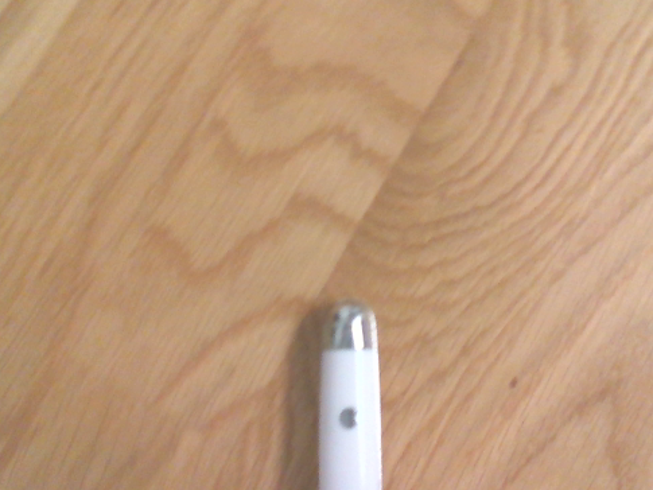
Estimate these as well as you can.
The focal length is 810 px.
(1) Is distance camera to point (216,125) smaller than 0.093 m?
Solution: No.
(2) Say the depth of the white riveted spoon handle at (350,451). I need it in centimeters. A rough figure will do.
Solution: 20 cm.
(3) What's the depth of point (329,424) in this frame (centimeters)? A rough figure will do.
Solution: 20 cm.
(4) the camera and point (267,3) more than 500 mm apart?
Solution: No.
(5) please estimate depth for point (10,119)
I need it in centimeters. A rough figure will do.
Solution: 22 cm.
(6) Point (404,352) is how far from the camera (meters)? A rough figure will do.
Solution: 0.21 m.
